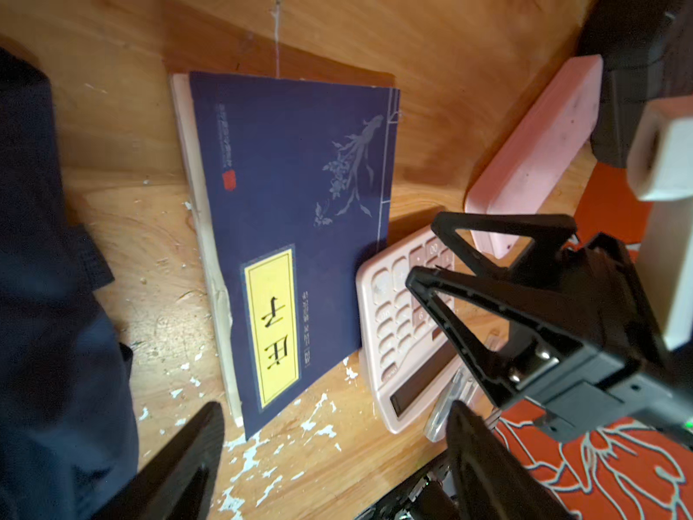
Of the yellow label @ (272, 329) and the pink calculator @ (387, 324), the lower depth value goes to the yellow label.
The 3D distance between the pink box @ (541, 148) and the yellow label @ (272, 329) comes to 287 millimetres.
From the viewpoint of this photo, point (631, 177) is 130 millimetres away.
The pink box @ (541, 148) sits 282 millimetres from the camera.
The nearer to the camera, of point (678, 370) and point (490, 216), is point (678, 370).
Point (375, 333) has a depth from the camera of 229 millimetres.
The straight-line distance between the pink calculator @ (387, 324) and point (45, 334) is 197 millimetres.
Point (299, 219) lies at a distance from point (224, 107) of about 66 millimetres.
